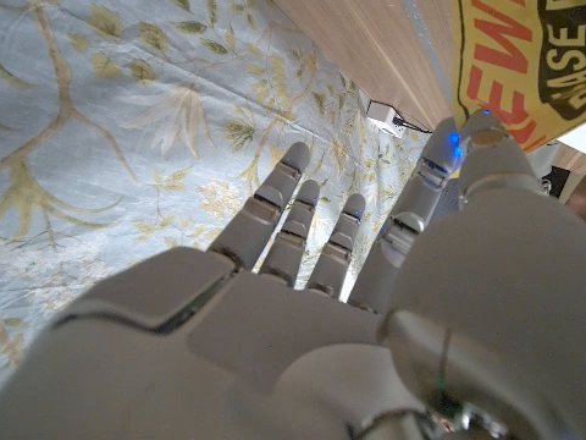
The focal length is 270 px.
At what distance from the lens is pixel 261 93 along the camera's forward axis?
0.502 metres

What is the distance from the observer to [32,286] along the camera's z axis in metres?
0.428

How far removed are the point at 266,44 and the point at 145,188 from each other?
0.964 feet

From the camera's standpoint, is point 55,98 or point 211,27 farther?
point 211,27

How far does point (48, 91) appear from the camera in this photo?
14.37 inches

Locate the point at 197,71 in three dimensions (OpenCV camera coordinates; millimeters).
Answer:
(-137, -202, 437)

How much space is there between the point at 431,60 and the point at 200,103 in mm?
372

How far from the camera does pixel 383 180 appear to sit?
3.083 ft

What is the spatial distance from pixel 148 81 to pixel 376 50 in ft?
1.209

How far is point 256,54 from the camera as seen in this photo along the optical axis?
48.0 centimetres

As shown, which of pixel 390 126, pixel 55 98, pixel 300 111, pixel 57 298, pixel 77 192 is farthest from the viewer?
pixel 390 126

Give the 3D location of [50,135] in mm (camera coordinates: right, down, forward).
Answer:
(-280, -91, 375)

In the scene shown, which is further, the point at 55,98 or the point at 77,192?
the point at 77,192

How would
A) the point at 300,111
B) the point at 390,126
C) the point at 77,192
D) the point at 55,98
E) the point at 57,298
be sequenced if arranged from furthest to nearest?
1. the point at 390,126
2. the point at 300,111
3. the point at 57,298
4. the point at 77,192
5. the point at 55,98

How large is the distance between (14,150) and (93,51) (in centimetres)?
13.7

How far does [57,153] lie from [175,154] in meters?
0.127

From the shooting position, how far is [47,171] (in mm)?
383

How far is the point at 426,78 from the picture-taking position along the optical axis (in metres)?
0.491

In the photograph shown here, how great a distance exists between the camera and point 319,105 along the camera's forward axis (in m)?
0.598

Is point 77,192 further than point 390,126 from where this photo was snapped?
No

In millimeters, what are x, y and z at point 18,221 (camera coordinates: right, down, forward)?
(-326, 4, 388)

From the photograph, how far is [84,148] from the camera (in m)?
0.393

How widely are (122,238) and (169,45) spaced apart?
0.270m
